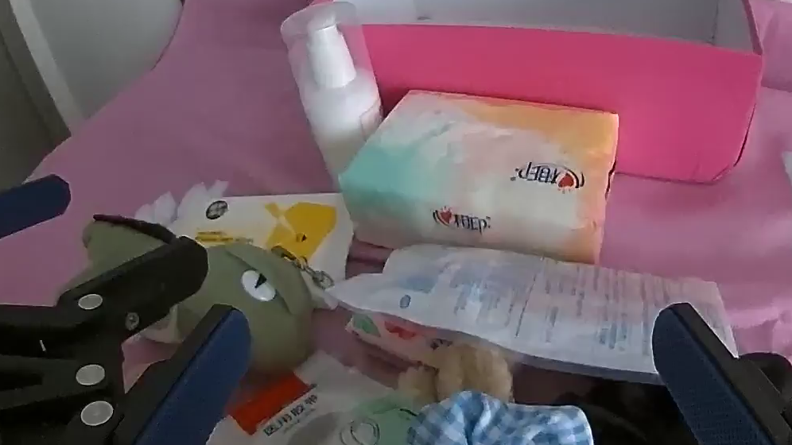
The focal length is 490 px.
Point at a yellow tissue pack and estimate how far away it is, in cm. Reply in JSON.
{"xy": [456, 170], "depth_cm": 22.4}
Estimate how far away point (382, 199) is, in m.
0.23
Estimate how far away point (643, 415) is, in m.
0.14
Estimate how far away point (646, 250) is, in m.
0.24
